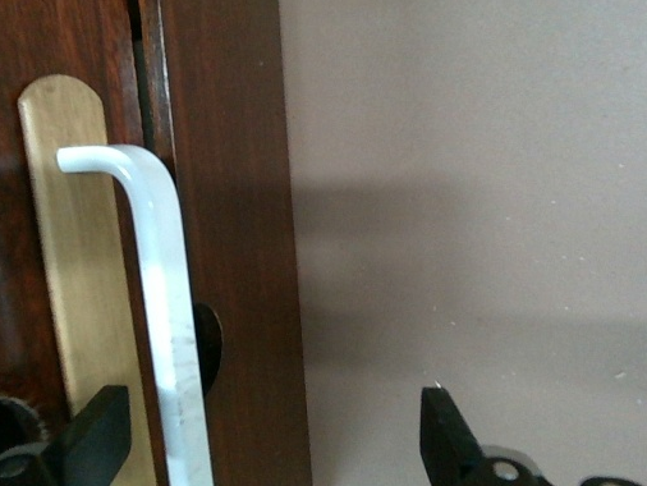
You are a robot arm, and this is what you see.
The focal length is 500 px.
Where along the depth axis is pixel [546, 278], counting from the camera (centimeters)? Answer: 24.6 centimeters
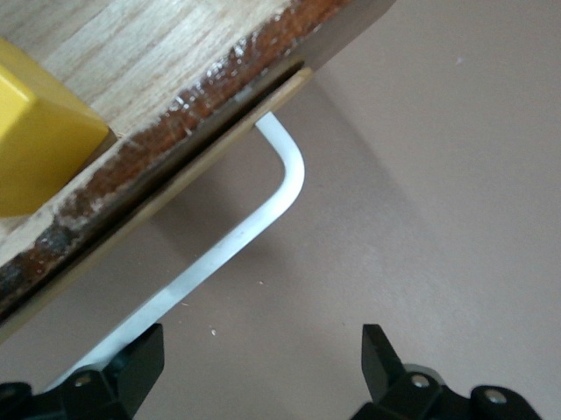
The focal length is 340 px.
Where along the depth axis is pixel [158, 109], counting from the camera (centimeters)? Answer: 9.7 centimeters
